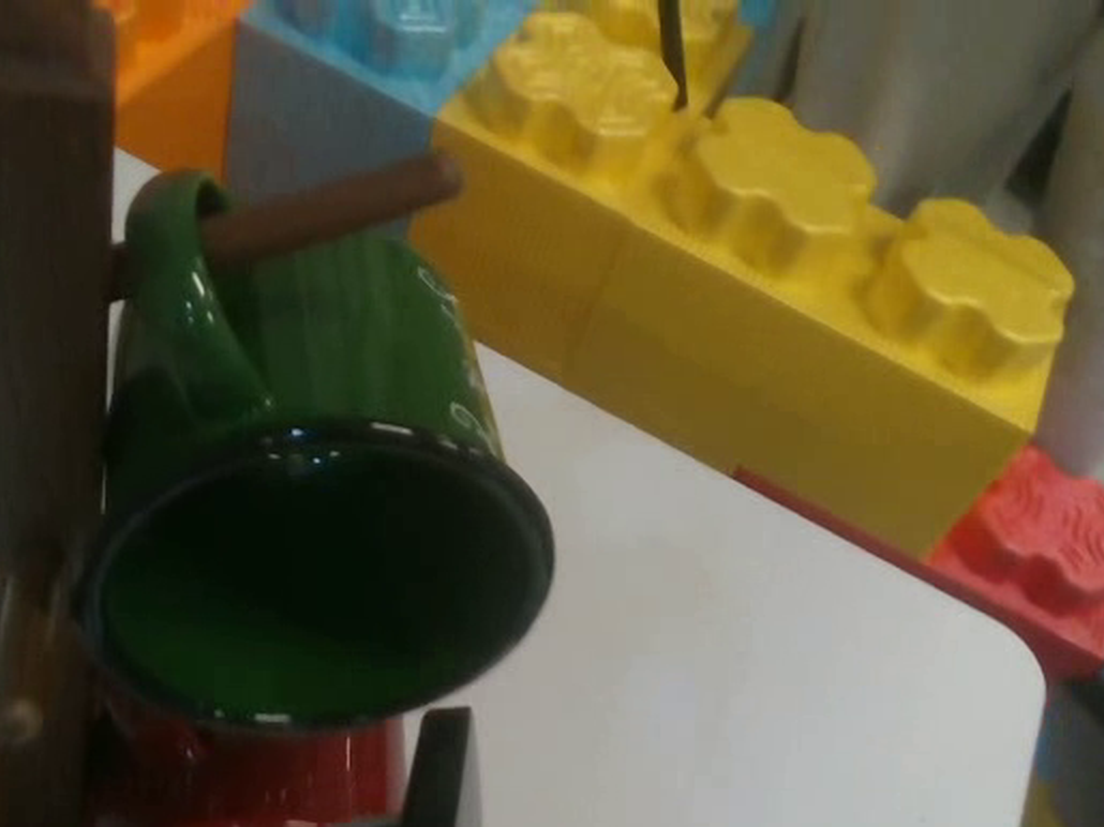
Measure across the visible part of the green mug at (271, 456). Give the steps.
Real span ≈ 8.0 cm
Edges: (108, 435), (527, 489)
Apparent span = sqrt((527 - 108)^2 + (489 - 435)^2) = 422 px
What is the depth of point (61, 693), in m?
0.311
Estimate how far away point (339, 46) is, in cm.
88.2
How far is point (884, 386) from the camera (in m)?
0.872
